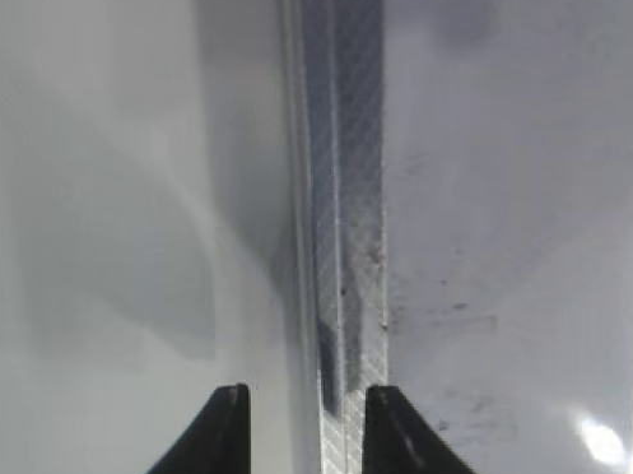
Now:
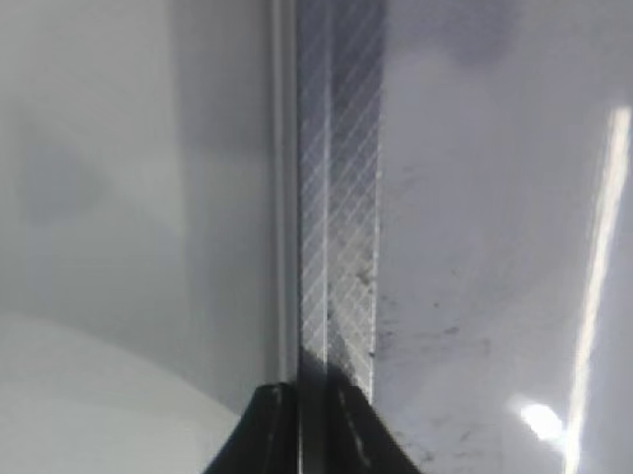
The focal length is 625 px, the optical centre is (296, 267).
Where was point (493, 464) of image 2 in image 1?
[503, 435]
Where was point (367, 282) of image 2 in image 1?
[377, 260]
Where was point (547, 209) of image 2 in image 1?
[545, 194]
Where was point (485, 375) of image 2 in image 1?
[492, 349]
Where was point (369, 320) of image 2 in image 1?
[381, 296]
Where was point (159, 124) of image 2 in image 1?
[193, 122]
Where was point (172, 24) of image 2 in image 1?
[203, 36]
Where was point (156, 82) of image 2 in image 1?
[190, 86]
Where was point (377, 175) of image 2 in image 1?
[385, 164]
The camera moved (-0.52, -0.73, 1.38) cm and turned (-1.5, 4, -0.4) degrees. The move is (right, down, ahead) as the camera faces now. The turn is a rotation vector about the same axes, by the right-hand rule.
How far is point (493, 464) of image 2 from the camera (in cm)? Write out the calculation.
In image 1: (503, 435)
Lens distortion: small
Without the rotation = (503, 435) rotated by (1.5, -4, 0.4) degrees = (453, 416)
Shift in y = 416 - 464 = -48 px
Pixels from centre = 416 - 267 = 149 px
Depth = (focal length × move down - pixels from centre × move ahead) / shift = (625 × (-0.73) - 149 × 1.38) / (-48) = (-456.25 - 205.62) / (-48) = -661.87 / (-48) = 13.8 cm
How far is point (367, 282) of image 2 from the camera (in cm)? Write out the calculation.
In image 1: (377, 260)
Lens distortion: small
Without the rotation = (377, 260) rotated by (1.5, -4, 0.4) degrees = (333, 244)
Shift in y = 244 - 282 = -38 px
Pixels from centre = 244 - 267 = -23 px
Depth = (focal length × move down - pixels from centre × move ahead) / shift = (625 × (-0.73) - (-23) × 1.38) / (-38) = (-456.25 - (-31.74)) / (-38) = -424.51 / (-38) = 11.2 cm
